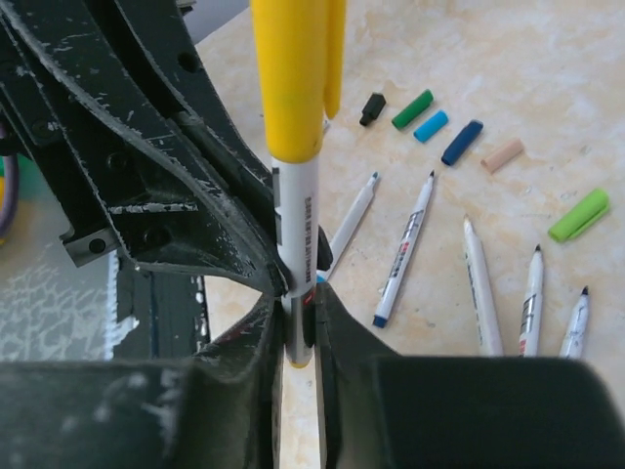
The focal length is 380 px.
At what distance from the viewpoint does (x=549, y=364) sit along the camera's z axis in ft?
0.114

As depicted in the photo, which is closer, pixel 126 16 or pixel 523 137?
pixel 126 16

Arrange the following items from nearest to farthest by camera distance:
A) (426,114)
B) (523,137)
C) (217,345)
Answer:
(217,345) → (523,137) → (426,114)

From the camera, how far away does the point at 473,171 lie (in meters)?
0.304

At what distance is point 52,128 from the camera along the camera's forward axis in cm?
12.7

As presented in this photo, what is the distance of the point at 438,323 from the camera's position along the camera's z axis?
0.268m

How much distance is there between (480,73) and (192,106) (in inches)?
12.30

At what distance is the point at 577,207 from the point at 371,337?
0.230 meters

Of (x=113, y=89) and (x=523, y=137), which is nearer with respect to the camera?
(x=113, y=89)

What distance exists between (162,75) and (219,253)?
58 mm

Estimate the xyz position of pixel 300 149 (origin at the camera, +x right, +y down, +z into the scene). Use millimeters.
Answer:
(-2, -17, 73)

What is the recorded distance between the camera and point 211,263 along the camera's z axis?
0.125 meters

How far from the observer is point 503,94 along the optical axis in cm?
32.2

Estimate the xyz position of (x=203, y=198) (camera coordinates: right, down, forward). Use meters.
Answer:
(-0.029, -0.010, 0.103)

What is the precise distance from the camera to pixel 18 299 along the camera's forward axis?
0.514 metres

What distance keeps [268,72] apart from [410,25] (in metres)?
0.415

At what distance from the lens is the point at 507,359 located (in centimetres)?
3.6

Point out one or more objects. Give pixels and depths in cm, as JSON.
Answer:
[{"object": "white-barrelled marker pen", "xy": [296, 224], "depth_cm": 8.7}]
